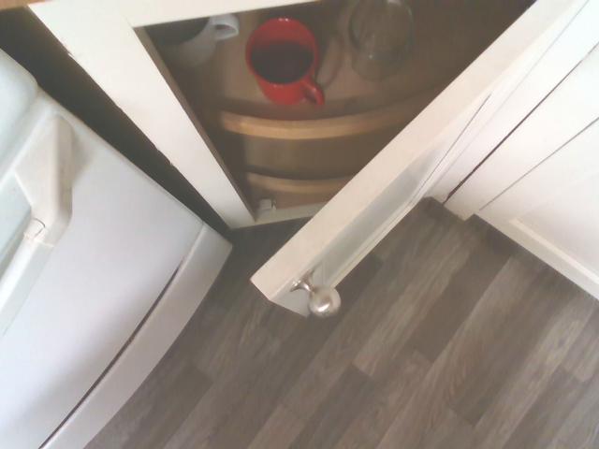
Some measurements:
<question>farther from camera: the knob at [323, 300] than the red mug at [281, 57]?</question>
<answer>No.</answer>
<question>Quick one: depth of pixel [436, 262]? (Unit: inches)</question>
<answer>Maybe 45.5 in.</answer>
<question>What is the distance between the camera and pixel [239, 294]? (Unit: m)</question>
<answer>Roughly 1.155 m.</answer>
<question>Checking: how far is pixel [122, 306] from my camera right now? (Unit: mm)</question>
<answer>Approximately 764 mm.</answer>
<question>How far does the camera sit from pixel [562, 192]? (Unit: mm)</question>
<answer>Depth: 814 mm.</answer>
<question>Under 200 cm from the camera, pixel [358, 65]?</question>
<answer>Yes.</answer>
